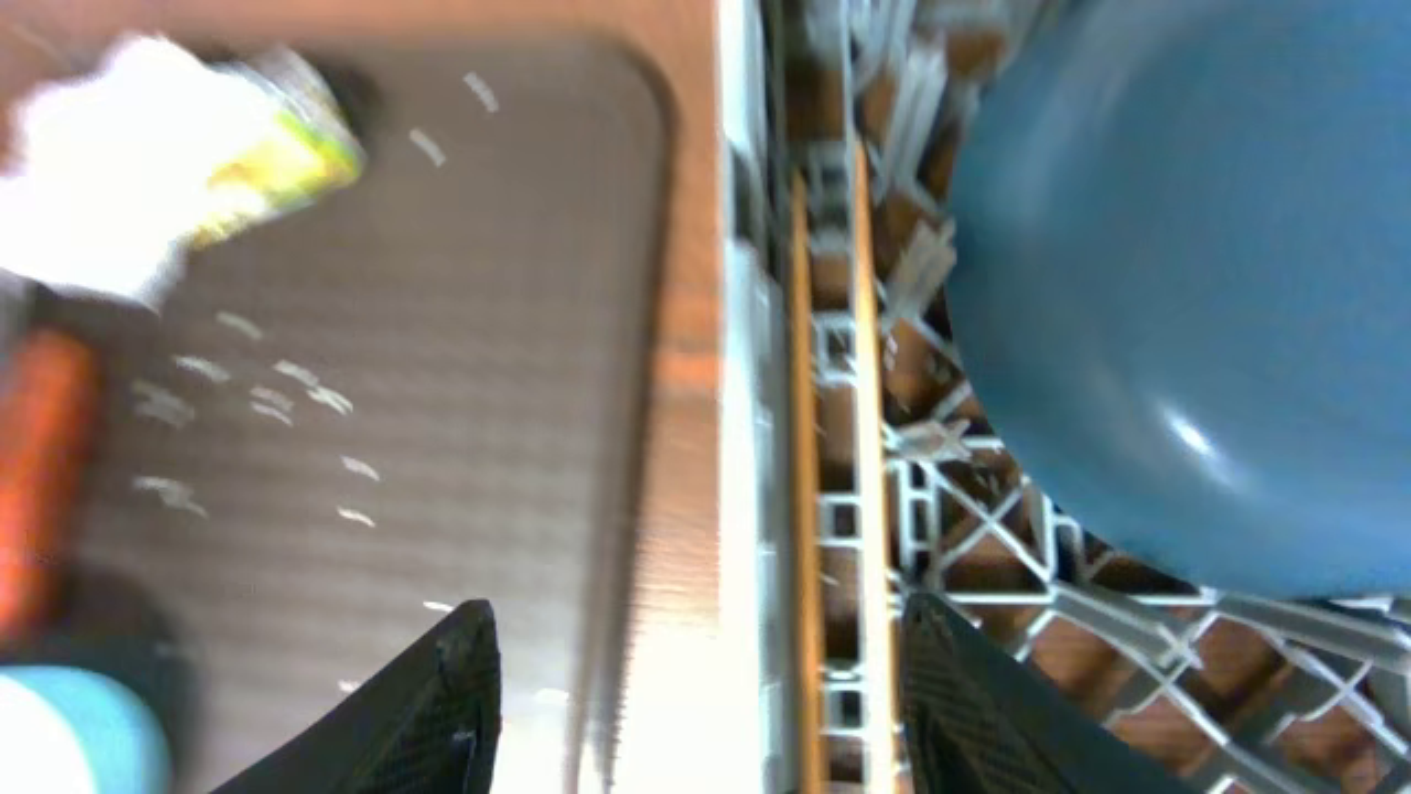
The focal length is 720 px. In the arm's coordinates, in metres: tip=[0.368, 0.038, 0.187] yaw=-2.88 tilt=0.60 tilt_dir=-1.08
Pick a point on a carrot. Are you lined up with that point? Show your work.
Carrot: at (51, 376)
Going straight down, the gripper lands at: (753, 585)
Offset right in the picture: about -0.321 m
Offset up in the picture: about 0.074 m
Picture right, in the arm's axes = (cos(yaw), sin(yaw)) = (cos(-2.88), sin(-2.88)) = (-0.966, -0.259)
Picture up, in the arm's axes = (-sin(yaw), cos(yaw)) = (0.259, -0.966)
Move = offset right * picture right + offset up * picture up = -0.321 * (-0.966, -0.259) + 0.074 * (0.259, -0.966) = (0.329, 0.012) m
Goal = tip + move = (0.368, 0.038) + (0.329, 0.012) = (0.697, 0.050) m
Length of the move = sqrt(0.329^2 + 0.012^2) = 0.329 m
Lined up (within 0.02 m)? 0.329 >= 0.02, so no
